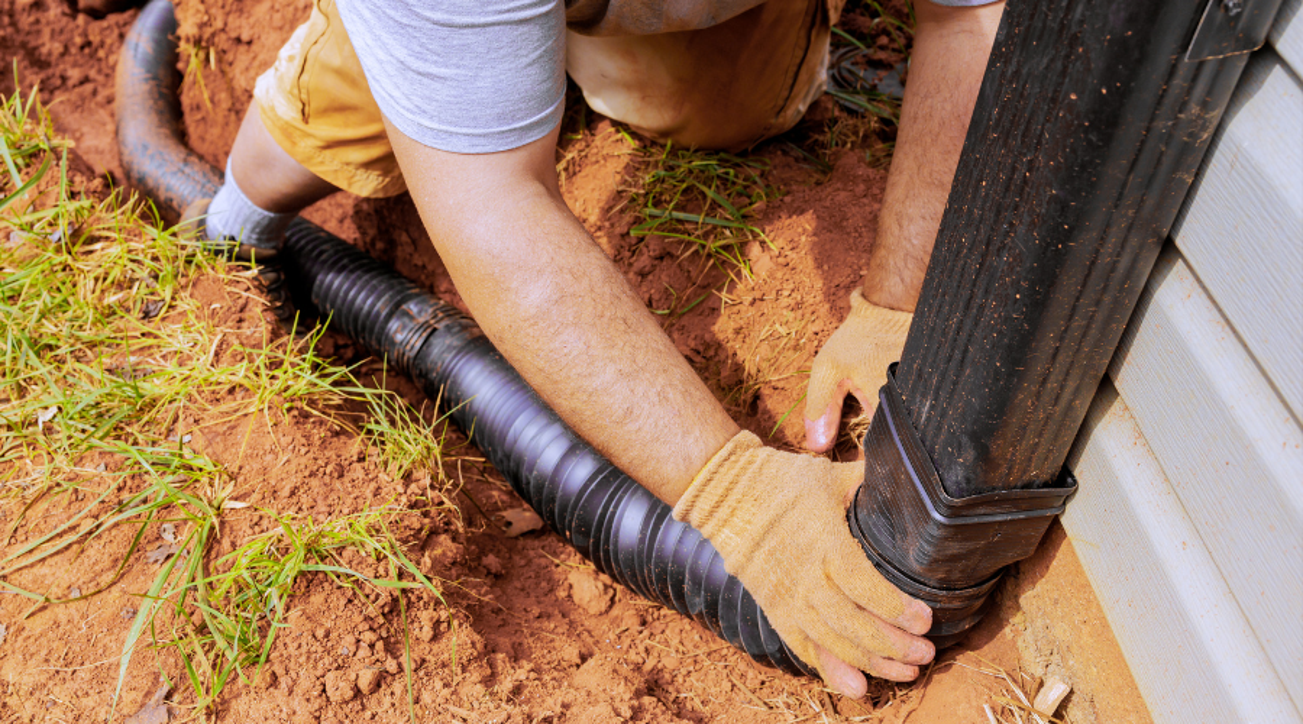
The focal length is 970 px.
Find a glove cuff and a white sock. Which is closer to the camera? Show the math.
Glove cuff: at (710, 481), depth ≈ 65.4 cm
White sock: at (243, 217), depth ≈ 106.2 cm
Comparison: 65.4 < 106.2
Closer: glove cuff
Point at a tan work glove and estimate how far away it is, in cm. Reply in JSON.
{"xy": [805, 561], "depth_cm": 65.9}
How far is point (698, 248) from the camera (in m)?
0.984
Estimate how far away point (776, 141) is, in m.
1.070
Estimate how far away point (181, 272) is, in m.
0.975
